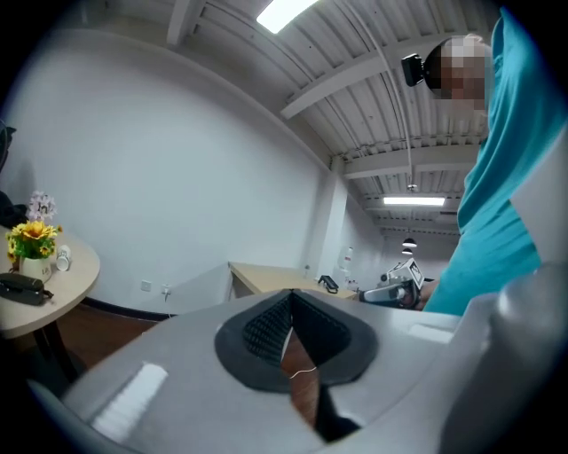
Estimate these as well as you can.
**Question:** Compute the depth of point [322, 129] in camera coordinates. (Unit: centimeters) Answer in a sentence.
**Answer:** The z-distance from the camera to point [322, 129] is 167 cm.

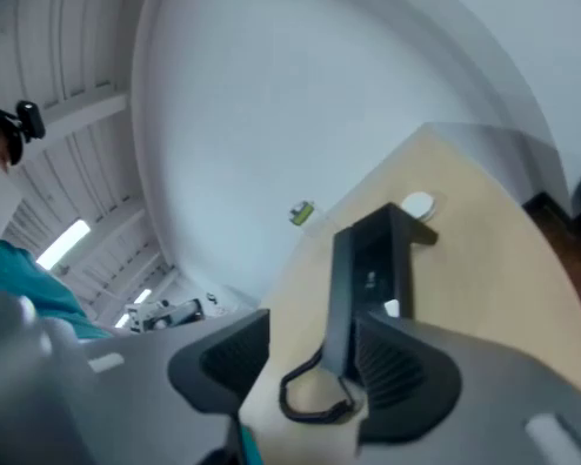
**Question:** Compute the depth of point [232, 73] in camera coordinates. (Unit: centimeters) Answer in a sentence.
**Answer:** The z-distance from the camera to point [232, 73] is 67 cm.

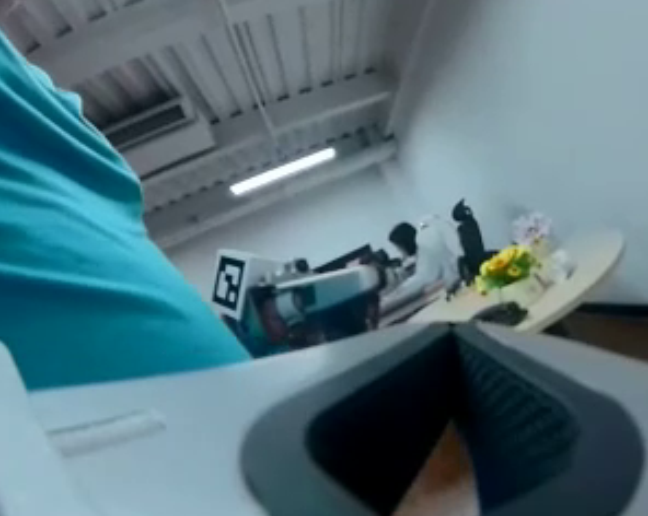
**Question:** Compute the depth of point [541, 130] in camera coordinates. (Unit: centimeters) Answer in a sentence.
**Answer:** The z-distance from the camera to point [541, 130] is 137 cm.

